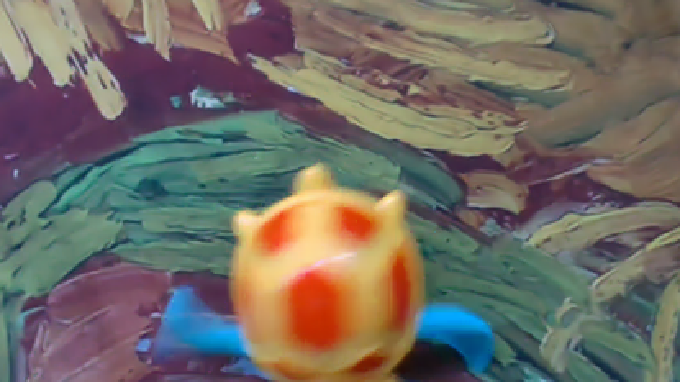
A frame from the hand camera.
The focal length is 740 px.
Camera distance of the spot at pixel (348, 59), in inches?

~11.2 inches

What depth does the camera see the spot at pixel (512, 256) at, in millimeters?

~287 millimeters

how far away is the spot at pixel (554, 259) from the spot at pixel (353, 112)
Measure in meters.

~0.097 meters

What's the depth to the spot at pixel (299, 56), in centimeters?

~28.6 centimeters

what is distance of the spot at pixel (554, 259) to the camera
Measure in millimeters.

~287 millimeters

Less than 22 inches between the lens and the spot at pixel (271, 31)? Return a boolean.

True

